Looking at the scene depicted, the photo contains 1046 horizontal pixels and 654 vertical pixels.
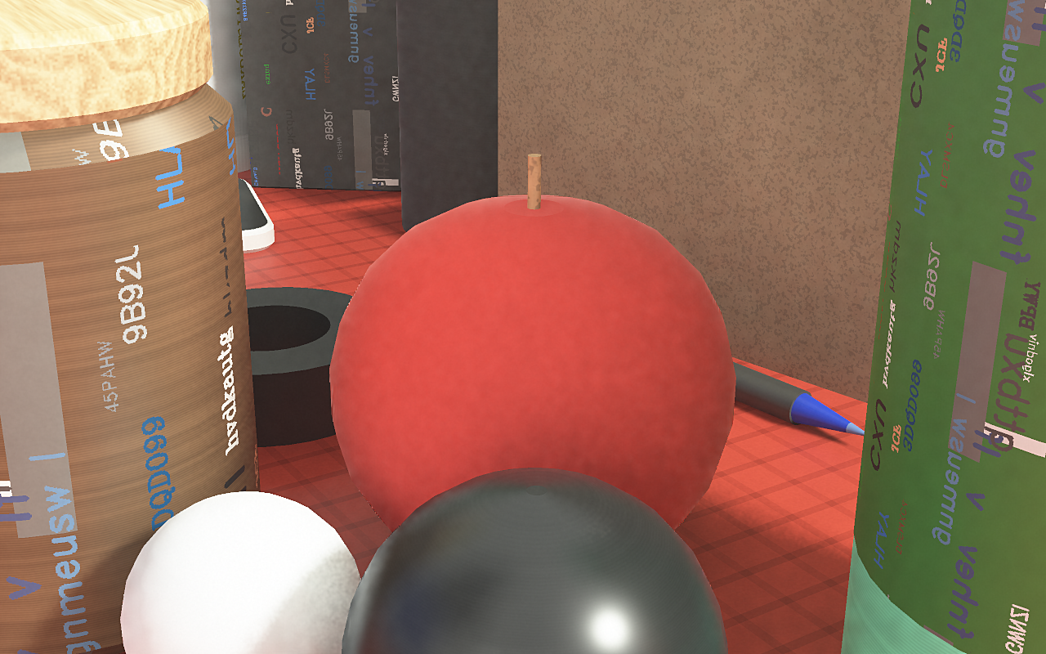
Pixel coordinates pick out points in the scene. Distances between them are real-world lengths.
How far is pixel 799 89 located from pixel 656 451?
0.140m

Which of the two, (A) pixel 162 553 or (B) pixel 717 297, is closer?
(A) pixel 162 553

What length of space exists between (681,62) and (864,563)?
7.73 inches

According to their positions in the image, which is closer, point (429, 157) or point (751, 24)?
point (751, 24)

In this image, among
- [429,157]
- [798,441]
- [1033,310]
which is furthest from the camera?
[429,157]

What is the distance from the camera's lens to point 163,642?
212mm

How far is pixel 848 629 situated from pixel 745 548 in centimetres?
7.2

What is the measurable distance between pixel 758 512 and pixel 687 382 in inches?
2.69

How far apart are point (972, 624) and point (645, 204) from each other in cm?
22.4

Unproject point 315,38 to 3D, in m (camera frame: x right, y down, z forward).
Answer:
(-0.079, -0.109, 0.518)

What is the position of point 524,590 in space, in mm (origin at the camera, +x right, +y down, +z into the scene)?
(0, 34, 179)

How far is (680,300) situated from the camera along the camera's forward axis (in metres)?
0.251

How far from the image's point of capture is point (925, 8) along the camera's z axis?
0.579 feet

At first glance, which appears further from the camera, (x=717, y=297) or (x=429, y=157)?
(x=429, y=157)

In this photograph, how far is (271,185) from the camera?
21.29 inches

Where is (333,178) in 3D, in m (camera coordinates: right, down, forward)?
(-0.074, -0.058, 0.538)

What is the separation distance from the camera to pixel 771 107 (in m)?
0.354

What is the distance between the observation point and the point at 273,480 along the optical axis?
31.5 cm

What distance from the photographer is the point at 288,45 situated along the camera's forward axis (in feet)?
1.706

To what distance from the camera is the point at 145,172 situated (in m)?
0.222

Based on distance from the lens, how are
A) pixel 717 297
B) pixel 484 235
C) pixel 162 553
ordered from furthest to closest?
pixel 717 297 → pixel 484 235 → pixel 162 553

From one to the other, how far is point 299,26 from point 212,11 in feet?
0.139

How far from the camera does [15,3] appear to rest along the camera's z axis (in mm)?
236
